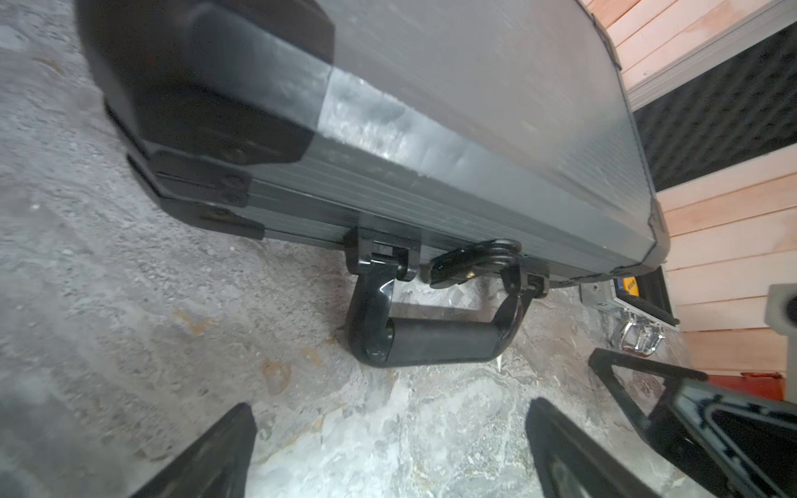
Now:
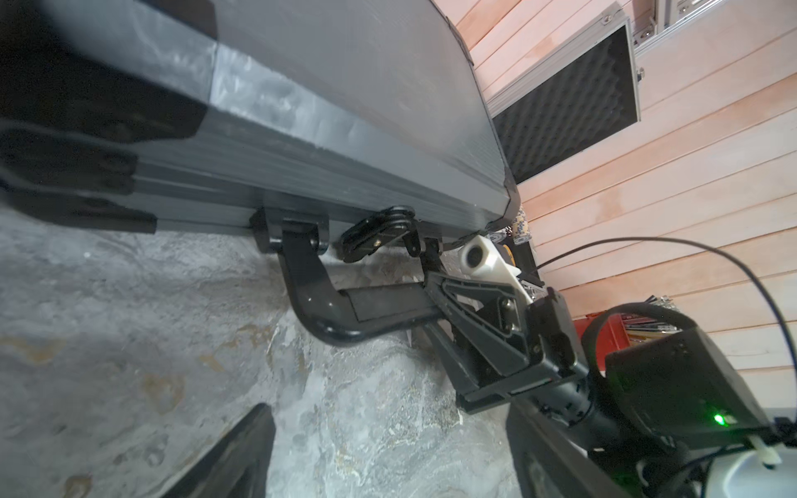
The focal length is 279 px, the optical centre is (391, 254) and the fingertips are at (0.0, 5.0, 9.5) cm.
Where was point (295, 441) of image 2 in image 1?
[376, 446]
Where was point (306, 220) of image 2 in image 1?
[397, 245]
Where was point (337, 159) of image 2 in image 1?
[440, 188]
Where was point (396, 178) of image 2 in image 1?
[506, 211]
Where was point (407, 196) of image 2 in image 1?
[516, 230]
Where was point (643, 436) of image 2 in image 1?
out of view
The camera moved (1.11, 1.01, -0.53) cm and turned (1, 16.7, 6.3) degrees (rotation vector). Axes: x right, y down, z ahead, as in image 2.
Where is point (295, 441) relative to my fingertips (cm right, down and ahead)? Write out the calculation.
Match in image 1: (376, 446)
Lens distortion: small
Corrected for the turn = (376, 446) rotated by (-1, -16.7, -6.3) degrees = (314, 468)
Parallax in y = 468 − 441 = 27 px
Pixels from centre = 468 − 254 = 214 px
Depth = (focal length × move down − pixels from centre × move ahead) ÷ parallax = (279 × 1.01 − 214 × (-0.53)) ÷ 27 = (281.79 − (-113.42)) ÷ 27 = 395.21 ÷ 27 = 14.6 cm
Right of the camera ≈ -5.0 cm
Down from the camera ≈ 9.1 cm
Offset = (right, down, depth) − fingertips = (-5.0, 9.1, 14.6) − (0.0, 5.0, 9.5) = (-5.0, 4.1, 5.1) cm
Would the fingertips close on that exact spot? no
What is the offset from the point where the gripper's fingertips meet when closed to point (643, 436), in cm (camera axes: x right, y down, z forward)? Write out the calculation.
Match in image 1: out of view, so can't triangulate
Estimated depth ≈ 18.1 cm
Right of the camera ≈ 16.4 cm
Down from the camera ≈ 11.1 cm
Offset = (right, down, depth) − fingertips = (16.4, 11.1, 18.1) − (0.0, 5.0, 9.5) = (16.4, 6.1, 8.6) cm
Would the fingertips close on that exact spot? no
